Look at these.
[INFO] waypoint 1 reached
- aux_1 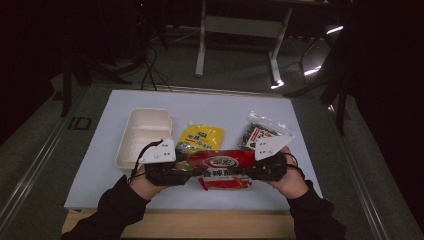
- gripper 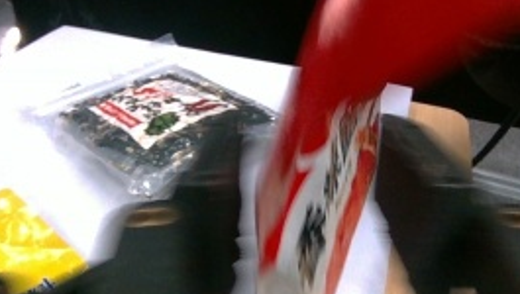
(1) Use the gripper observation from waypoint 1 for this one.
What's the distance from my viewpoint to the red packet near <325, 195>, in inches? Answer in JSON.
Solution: {"answer_in": 3.5}
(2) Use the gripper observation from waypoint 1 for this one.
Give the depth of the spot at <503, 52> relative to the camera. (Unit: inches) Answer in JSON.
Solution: {"answer_in": 11.6}
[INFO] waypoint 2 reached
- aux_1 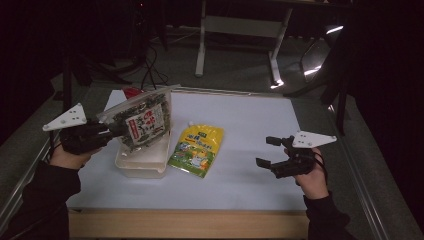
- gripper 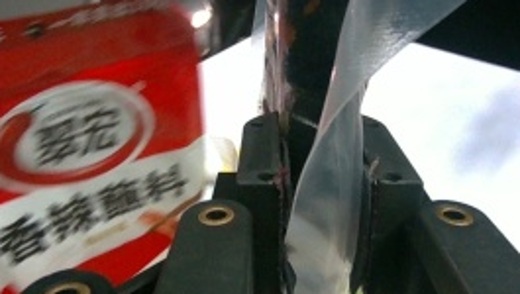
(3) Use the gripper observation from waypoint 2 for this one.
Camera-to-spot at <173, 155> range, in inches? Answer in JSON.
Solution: {"answer_in": 10.8}
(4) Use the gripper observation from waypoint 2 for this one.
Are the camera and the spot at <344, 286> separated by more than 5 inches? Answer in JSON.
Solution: {"answer": false}
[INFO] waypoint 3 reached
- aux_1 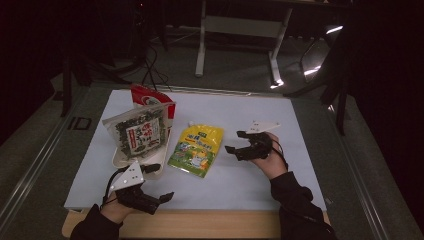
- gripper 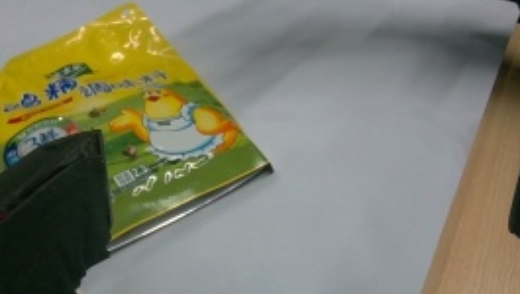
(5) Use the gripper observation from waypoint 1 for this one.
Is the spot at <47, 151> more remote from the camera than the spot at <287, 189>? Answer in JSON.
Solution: {"answer": true}
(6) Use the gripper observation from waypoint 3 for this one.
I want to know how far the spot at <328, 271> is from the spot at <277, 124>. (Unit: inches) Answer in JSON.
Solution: {"answer_in": 4.5}
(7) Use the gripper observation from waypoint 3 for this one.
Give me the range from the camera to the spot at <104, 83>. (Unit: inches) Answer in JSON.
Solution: {"answer_in": 11.3}
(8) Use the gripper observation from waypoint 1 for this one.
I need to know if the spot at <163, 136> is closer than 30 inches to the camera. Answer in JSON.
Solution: {"answer": true}
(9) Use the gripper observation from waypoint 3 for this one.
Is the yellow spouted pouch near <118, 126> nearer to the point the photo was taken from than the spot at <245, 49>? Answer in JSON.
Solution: {"answer": true}
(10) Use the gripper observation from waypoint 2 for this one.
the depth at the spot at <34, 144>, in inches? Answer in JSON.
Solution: {"answer_in": 8.9}
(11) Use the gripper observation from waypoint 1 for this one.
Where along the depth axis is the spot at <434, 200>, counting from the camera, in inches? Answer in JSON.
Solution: {"answer_in": 2.9}
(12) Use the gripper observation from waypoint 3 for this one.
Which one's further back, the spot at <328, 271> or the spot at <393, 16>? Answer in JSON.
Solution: {"answer": "spot at <393, 16>"}
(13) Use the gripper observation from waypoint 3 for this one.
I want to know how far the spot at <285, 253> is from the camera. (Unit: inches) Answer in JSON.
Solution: {"answer_in": 8.5}
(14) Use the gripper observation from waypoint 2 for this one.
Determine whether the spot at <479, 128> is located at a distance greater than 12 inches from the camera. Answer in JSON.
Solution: {"answer": true}
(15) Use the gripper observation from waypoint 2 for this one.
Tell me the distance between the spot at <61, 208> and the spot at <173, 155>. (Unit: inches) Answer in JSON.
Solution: {"answer_in": 2.8}
